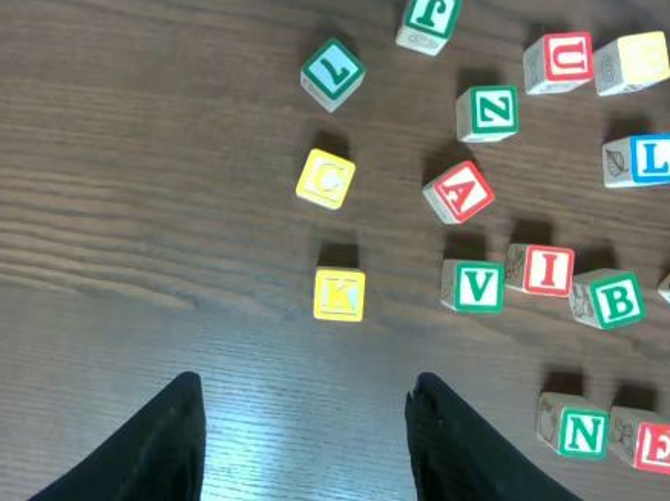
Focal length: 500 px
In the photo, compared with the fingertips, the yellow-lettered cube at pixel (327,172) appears higher.
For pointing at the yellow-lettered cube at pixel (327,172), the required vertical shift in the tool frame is down.
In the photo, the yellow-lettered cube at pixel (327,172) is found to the right of the gripper.
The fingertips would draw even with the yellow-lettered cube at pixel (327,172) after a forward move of 22 cm.
